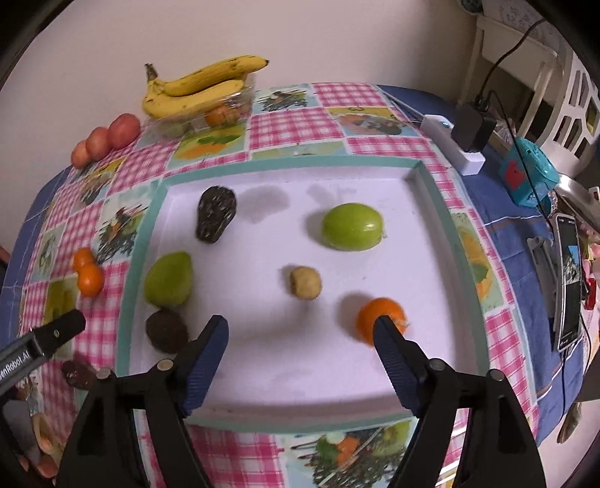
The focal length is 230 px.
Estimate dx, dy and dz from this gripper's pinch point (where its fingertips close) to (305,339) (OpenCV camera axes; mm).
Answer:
(4, 24, 33)

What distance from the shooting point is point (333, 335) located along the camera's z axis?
0.163 m

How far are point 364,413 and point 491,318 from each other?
0.149m

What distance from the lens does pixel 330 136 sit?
10.36 inches

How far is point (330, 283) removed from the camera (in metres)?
0.182

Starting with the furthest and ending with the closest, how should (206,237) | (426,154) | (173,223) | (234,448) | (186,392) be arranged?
(426,154), (173,223), (206,237), (234,448), (186,392)

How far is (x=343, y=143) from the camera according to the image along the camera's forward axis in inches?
10.07

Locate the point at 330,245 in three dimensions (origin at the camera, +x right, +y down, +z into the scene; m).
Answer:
(0.027, -0.011, 0.198)

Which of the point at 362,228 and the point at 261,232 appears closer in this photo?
the point at 362,228

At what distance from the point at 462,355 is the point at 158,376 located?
20.7 centimetres

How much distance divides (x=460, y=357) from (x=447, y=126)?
31.9 centimetres

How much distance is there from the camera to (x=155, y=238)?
20.6cm

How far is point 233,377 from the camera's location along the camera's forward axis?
152mm

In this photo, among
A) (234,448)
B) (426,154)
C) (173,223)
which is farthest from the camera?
(426,154)

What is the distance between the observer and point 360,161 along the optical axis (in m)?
0.217

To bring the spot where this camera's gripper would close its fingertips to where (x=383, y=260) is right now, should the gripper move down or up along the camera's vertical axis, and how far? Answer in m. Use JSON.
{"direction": "up", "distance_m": 0.035}

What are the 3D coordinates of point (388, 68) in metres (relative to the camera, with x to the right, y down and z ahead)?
(0.196, -0.414, 0.348)

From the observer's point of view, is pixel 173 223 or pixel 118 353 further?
pixel 173 223

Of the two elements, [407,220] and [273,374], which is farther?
[407,220]

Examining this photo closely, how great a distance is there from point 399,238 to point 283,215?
0.362ft

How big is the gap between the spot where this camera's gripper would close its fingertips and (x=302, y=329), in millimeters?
41

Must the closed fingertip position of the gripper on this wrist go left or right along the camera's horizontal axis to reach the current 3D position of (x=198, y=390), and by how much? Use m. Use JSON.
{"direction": "left", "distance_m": 0.039}

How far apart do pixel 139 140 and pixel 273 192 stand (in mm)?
365

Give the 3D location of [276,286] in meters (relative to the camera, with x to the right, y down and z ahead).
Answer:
(-0.018, 0.023, 0.183)

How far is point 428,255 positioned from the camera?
0.188 m

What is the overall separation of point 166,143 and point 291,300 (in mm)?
342

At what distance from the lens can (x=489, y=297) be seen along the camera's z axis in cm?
16.6
